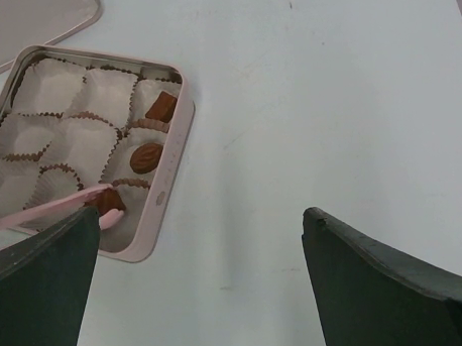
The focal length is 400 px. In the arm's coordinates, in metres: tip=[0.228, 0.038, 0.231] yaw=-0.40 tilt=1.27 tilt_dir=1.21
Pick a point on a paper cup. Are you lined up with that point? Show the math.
Paper cup: pixel (6, 183)
Going straight down, the gripper lands at: (238, 277)
Error right in the picture: about -0.230 m
Error up in the picture: about 0.096 m
Picture right, in the arm's axes = (cos(yaw), sin(yaw)) = (cos(-0.40), sin(-0.40)) = (0.921, -0.389)
Picture up, in the arm's axes = (-sin(yaw), cos(yaw)) = (0.389, 0.921)
Move = error right * picture right + error up * picture up = -0.230 * (0.921, -0.389) + 0.096 * (0.389, 0.921) = (-0.174, 0.178) m
Goal = tip + move = (0.228, 0.038) + (-0.174, 0.178) = (0.054, 0.216) m
Distance to move = sqrt((-0.174)^2 + 0.178^2) = 0.249 m
Lined up (within 0.02 m)? 0.249 >= 0.02, so no
